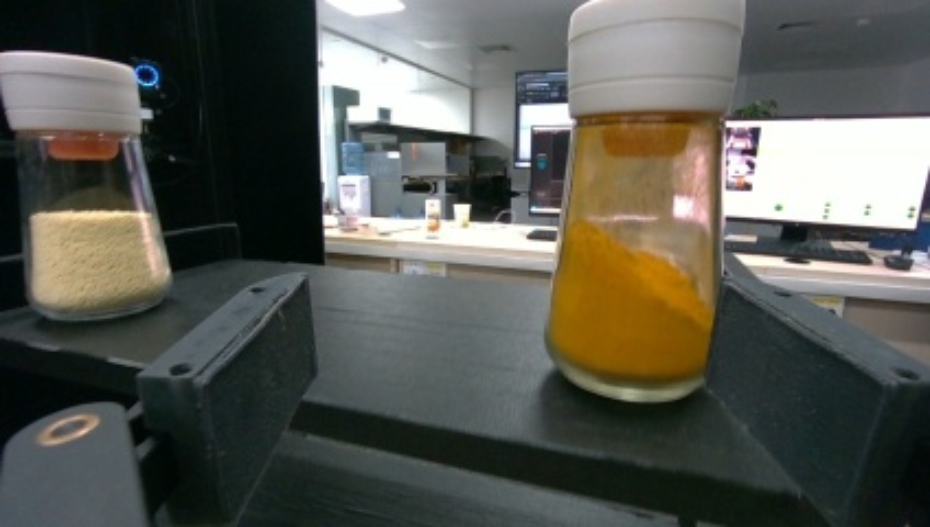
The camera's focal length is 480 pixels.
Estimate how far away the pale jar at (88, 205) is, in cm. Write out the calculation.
True size ~ 12.3 cm
Endpoints: (69, 56), (104, 319)
Size in pixels = sqrt((104 - 69)**2 + (319 - 56)**2) = 265 px
Distance = focal length * true size / size in pixels = 480 * 12.3 / 265 = 22.3 cm
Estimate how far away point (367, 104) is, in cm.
506.3
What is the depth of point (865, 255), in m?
1.435
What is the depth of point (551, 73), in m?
4.131
